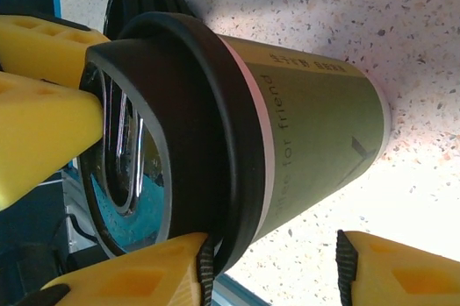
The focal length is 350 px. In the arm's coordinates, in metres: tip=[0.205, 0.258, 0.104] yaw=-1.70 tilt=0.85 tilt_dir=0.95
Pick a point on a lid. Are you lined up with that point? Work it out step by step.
Lid: pixel (195, 125)
Where the gripper would land if lowered straight down: (421, 177)
Error right in the image ≈ -0.013 m
Error up in the image ≈ 0.034 m
Image right, in the arm's axes = (cos(yaw), sin(yaw)) = (cos(-1.70), sin(-1.70)) = (-0.129, -0.992)
Image up, in the arm's axes = (-sin(yaw), cos(yaw)) = (0.992, -0.129)
Move = error right * image right + error up * image up = -0.013 * (-0.129, -0.992) + 0.034 * (0.992, -0.129) = (0.035, 0.009) m
New position = tip + move = (0.205, 0.258) + (0.035, 0.009) = (0.240, 0.267) m
Distance to move = sqrt(0.035^2 + 0.009^2) = 0.036 m
Lined up (within 0.02 m)? 0.036 >= 0.02, so no
